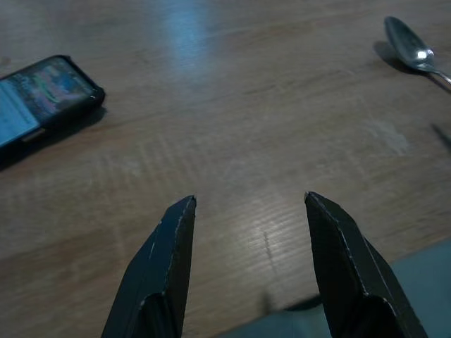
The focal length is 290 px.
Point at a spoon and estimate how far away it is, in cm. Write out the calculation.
Pixel: (414, 52)
Edges: (405, 64), (424, 43)
Size in pixels = √((424 - 405)² + (64 - 43)²) = 28 px
Actual size ≈ 2.8 cm
Depth = focal length · actual size / size in pixels = 290 · 2.8 / 28 = 29.0 cm
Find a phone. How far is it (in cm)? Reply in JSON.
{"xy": [49, 93], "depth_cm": 20.9}
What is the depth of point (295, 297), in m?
0.16
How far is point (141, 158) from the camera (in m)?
0.20
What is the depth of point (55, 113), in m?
0.20
